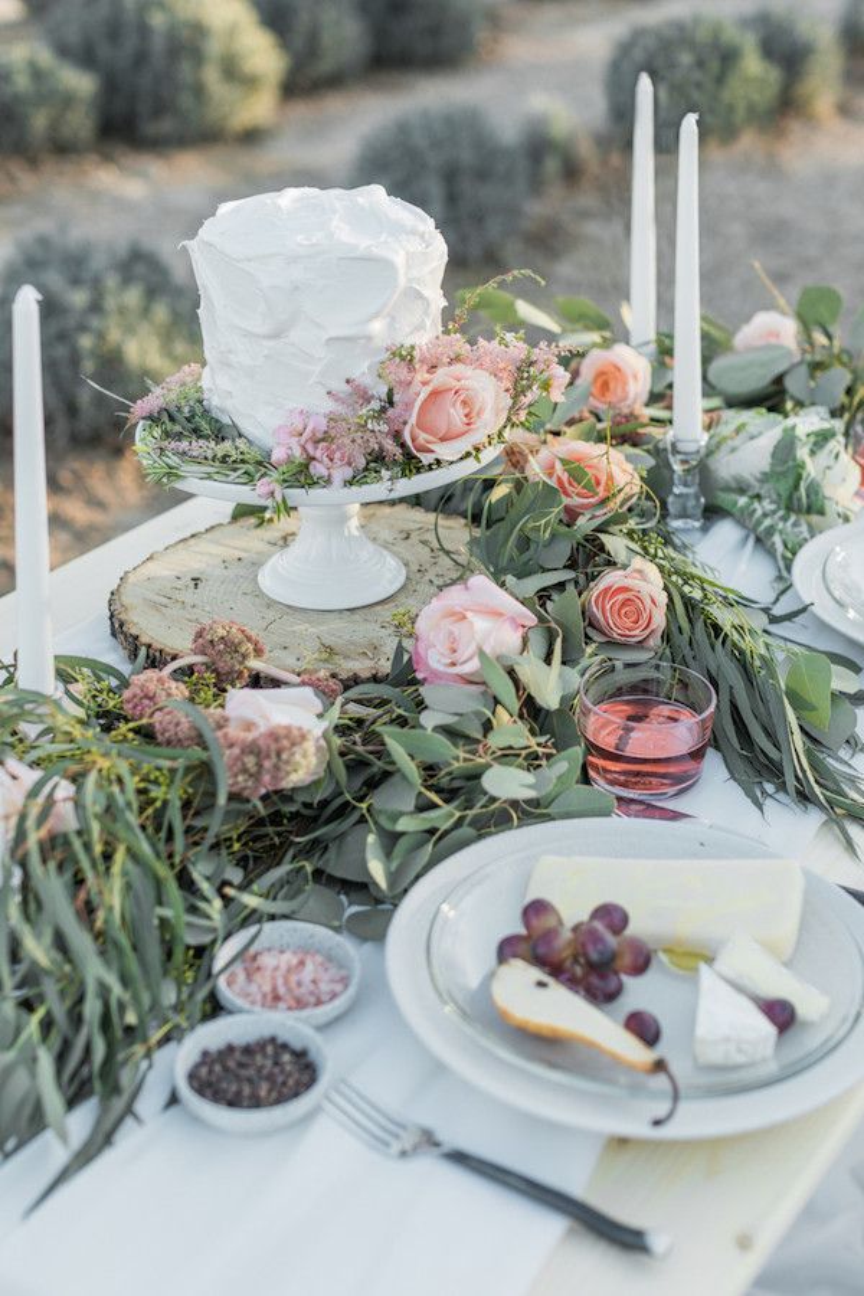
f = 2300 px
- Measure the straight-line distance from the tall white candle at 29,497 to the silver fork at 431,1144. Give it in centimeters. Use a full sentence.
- Measured in 3D, the distance from the tall white candle at 29,497 to the silver fork at 431,1144 is 44.1 centimeters.
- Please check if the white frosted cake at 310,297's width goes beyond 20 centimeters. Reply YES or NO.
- NO.
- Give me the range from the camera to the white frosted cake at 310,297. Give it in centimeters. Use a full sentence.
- The white frosted cake at 310,297 appears at a camera distance of 155.5 centimeters.
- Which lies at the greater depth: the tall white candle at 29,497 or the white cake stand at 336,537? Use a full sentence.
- Of the two, the tall white candle at 29,497 and the white cake stand at 336,537, the farther is the white cake stand.
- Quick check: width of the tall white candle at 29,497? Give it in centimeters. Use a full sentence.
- The physical width of the tall white candle at 29,497 comes out to 1.9 centimeters.
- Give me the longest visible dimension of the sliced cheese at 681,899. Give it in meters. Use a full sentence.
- At full length, the sliced cheese at 681,899 measures close to 0.152 meters.
